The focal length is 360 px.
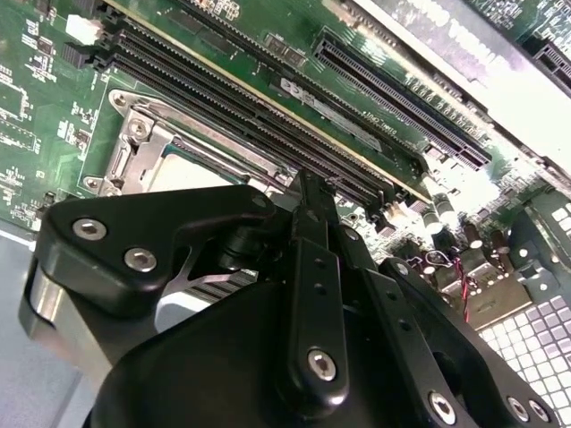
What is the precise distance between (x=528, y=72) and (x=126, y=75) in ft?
0.463

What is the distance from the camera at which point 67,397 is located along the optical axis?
0.178 meters

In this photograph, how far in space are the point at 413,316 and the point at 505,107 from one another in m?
0.052

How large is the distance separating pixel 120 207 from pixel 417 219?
6.06 inches

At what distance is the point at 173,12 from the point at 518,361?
208 millimetres

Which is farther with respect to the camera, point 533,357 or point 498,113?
point 533,357

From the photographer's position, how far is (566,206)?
0.159m

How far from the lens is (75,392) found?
0.181m

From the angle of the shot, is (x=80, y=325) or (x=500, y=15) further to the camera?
(x=500, y=15)

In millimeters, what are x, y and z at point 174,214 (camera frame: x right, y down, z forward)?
(-27, 0, 87)

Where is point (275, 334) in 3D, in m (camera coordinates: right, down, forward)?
(-0.002, 0.025, 0.074)

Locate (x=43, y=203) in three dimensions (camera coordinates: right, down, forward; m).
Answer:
(-0.137, -0.006, 0.198)

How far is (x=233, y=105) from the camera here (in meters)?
0.147

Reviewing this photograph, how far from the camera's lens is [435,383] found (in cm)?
7.0

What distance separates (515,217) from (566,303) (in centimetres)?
4.6

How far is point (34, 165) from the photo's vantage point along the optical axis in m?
0.181

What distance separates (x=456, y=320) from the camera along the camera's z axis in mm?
102

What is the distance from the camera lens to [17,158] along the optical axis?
17.9 centimetres

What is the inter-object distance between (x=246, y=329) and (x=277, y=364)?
11 millimetres

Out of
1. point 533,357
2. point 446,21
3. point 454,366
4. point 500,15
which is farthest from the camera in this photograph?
point 533,357

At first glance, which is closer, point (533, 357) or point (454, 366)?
point (454, 366)

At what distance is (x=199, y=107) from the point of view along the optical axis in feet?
0.490

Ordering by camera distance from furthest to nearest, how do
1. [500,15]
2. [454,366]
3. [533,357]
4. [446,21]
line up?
[533,357]
[500,15]
[454,366]
[446,21]
